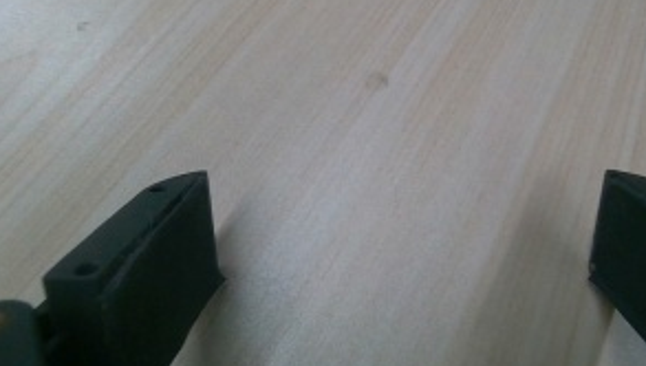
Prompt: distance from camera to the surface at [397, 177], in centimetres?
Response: 11.3 cm.

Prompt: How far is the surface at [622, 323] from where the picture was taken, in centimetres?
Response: Around 9.5 cm.

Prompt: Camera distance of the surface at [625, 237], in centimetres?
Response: Around 7.8 cm.

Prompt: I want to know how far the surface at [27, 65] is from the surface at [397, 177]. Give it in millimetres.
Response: The distance is about 105 mm.

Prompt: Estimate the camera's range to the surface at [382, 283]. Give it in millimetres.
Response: The camera is 102 mm from the surface at [382, 283].

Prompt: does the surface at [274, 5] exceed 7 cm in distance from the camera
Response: Yes

